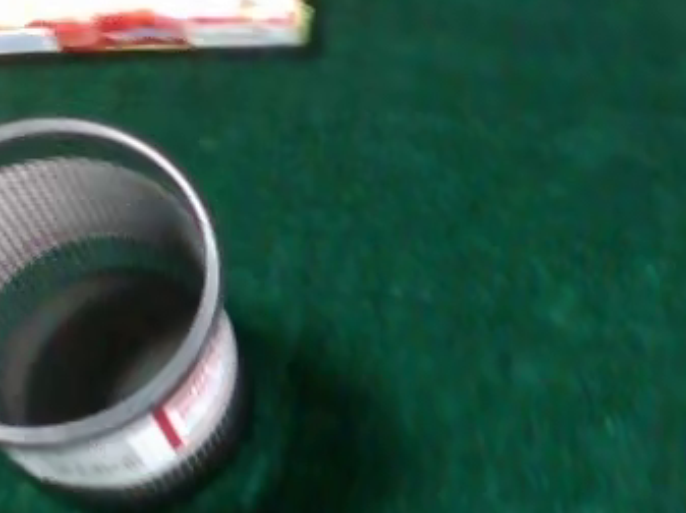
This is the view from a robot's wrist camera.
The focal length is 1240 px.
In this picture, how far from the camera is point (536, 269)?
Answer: 41.9cm
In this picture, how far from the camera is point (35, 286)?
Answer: 39.0cm
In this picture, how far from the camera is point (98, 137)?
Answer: 33.4cm
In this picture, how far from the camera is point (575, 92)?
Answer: 44.5cm
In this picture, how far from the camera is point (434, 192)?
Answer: 43.1cm
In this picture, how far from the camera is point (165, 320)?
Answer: 40.1cm
